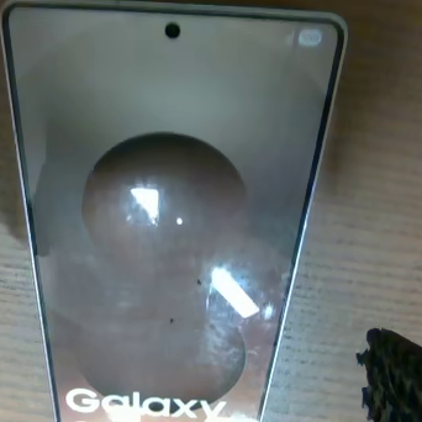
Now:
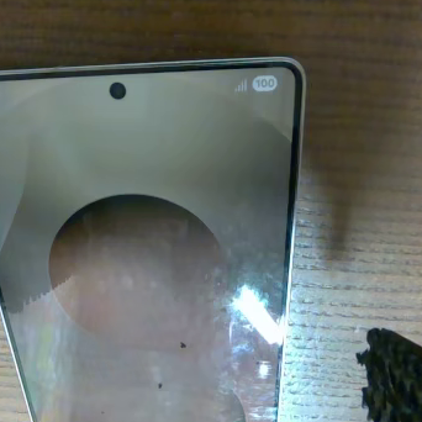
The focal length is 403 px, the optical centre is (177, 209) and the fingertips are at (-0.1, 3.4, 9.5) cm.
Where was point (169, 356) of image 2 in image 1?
[184, 292]
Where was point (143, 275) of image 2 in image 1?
[169, 214]
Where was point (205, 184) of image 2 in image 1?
[241, 131]
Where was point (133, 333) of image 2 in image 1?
[153, 267]
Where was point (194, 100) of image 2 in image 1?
[243, 48]
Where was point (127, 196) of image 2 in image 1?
[167, 134]
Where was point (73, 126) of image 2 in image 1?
[124, 62]
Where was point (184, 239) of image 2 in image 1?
[212, 183]
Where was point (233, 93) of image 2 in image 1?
[280, 44]
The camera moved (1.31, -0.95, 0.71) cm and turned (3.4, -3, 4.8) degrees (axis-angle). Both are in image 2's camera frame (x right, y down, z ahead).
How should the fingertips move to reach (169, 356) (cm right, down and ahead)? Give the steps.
Match in image 1: (184, 292)
Lens distortion: small
Corrected for the turn = (184, 292) rotated by (-3.4, 3, -4.8) degrees = (213, 316)
Disparity in x = 213 - 169 = 44 px
Pixels from centre = 213 - 177 = 36 px
Depth = (focal length · move right - pixels from centre · move ahead) / disparity = (403 · 1.31 - 36 · 0.71) / 44 = (527.93 - 25.56) / 44 = 502.37 / 44 = 11.4 cm
Right of the camera = (x - centre x) · depth / focal length = (169 - 177) · 11.4 / 403 = -0.2 cm
Down from the camera = (y - centre y) · depth / focal length = (356 - 209) · 11.4 / 403 = 4.2 cm
Offset = (right, down, depth) - fingertips = (-0.2, 4.2, 11.4) - (-0.1, 3.4, 9.5) = (-0.1, 0.8, 1.9) cm
Between the fingers? maybe
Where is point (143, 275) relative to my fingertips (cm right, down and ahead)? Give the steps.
Match in image 1: (169, 214)
Lens distortion: small
Corrected for the turn = (169, 214) rotated by (-3.4, 3, -4.8) degrees = (192, 238)
Disparity in x = 192 - 143 = 49 px
Pixels from centre = 192 - 177 = 15 px
Depth = (focal length · move right - pixels from centre · move ahead) / disparity = (403 · 1.31 - 15 · 0.71) / 49 = (527.93 - 10.65) / 49 = 517.28 / 49 = 10.6 cm
Right of the camera = (x - centre x) · depth / focal length = (143 - 177) · 10.6 / 403 = -0.9 cm
Down from the camera = (y - centre y) · depth / focal length = (275 - 209) · 10.6 / 403 = 1.7 cm
Offset = (right, down, depth) - fingertips = (-0.9, 1.7, 10.6) - (-0.1, 3.4, 9.5) = (-0.8, -1.7, 1.1) cm
Between the fingers? no
